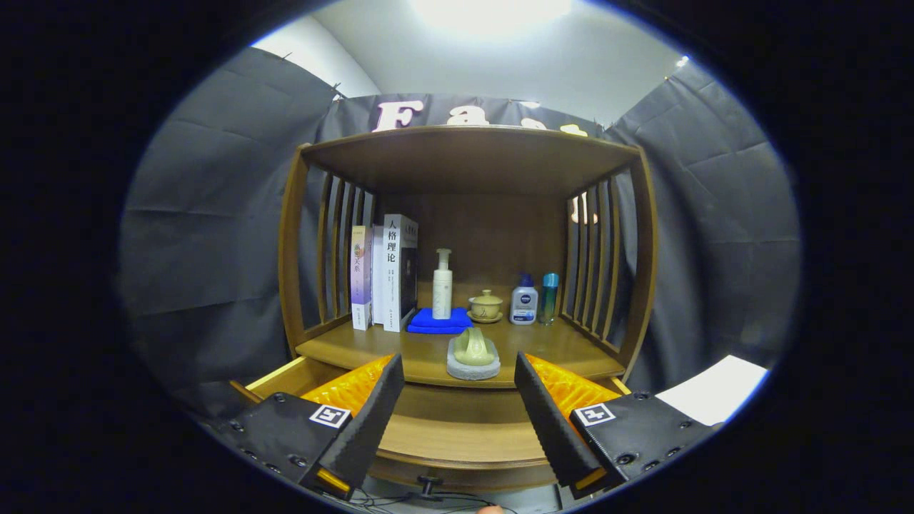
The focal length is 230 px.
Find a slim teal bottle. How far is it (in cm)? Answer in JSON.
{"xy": [550, 279], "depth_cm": 51.0}
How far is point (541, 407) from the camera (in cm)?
8.8
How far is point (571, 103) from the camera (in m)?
1.263
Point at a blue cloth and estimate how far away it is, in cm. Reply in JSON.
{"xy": [423, 325], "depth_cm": 45.8}
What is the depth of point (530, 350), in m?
0.377
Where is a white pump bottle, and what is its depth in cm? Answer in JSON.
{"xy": [443, 279], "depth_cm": 51.7}
